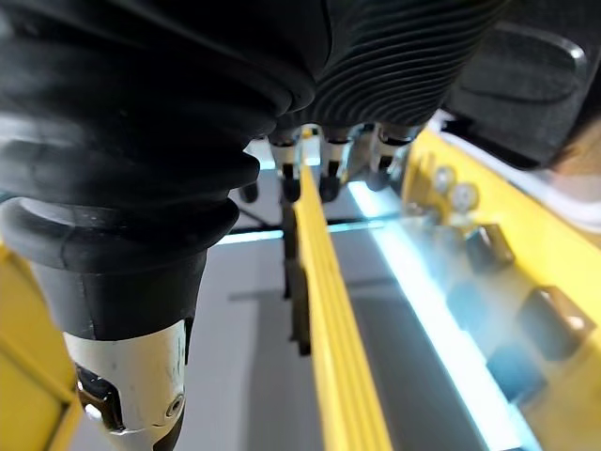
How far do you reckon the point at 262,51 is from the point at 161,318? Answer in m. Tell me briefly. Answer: Measured in 3D, the distance from the point at 262,51 to the point at 161,318 is 0.062 meters.
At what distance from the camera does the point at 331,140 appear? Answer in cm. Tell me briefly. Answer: The point at 331,140 lies at roughly 14.6 centimeters from the camera.
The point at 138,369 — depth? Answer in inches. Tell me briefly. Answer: Seen from the camera, the point at 138,369 lies at a depth of 3.0 inches.
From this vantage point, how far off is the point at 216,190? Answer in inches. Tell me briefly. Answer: The point at 216,190 appears at a camera distance of 2.3 inches.
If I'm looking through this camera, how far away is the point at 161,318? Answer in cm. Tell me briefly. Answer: In this image, the depth of the point at 161,318 is roughly 7.0 centimeters.
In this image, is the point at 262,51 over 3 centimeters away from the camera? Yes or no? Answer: yes
